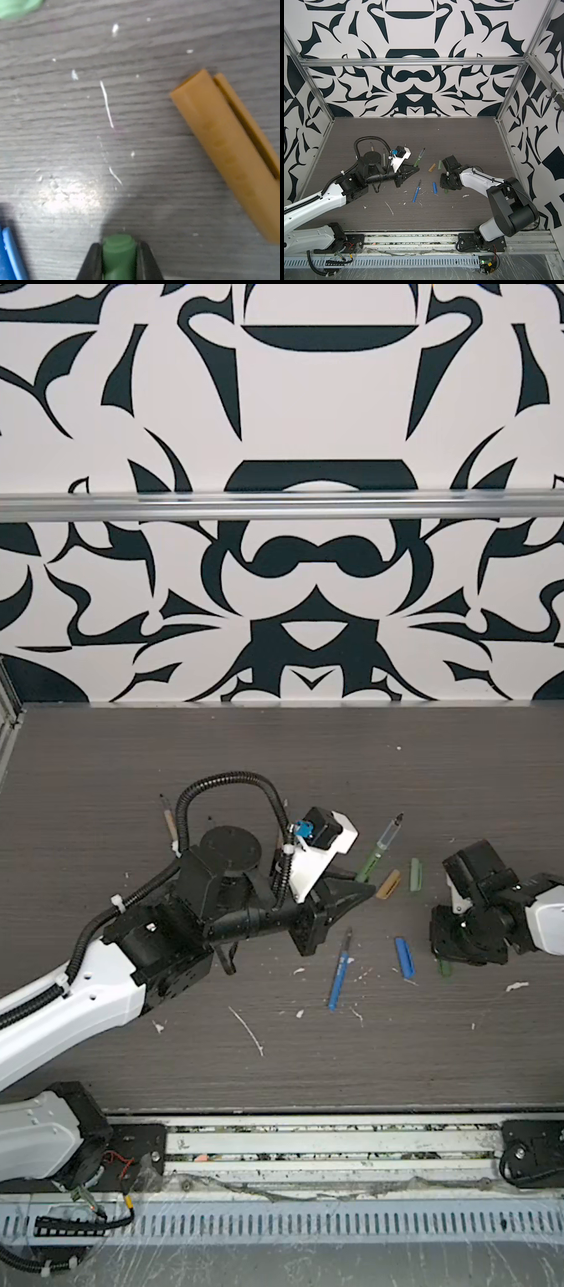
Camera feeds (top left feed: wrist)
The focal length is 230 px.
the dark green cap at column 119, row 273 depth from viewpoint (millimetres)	84
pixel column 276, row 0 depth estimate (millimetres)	69
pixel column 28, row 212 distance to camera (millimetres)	101
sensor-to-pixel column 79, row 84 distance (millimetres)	82
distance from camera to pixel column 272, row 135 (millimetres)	80
